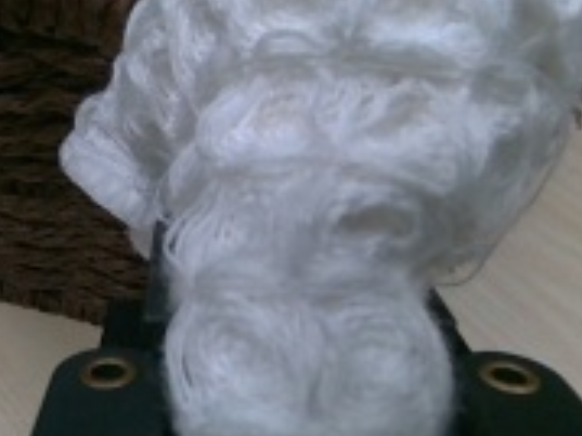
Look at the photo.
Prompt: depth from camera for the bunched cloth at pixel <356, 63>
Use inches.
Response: 2.6

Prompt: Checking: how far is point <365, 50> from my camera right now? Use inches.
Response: 2.6

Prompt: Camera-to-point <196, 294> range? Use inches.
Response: 2.8

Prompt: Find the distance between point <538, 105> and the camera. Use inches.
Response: 2.7

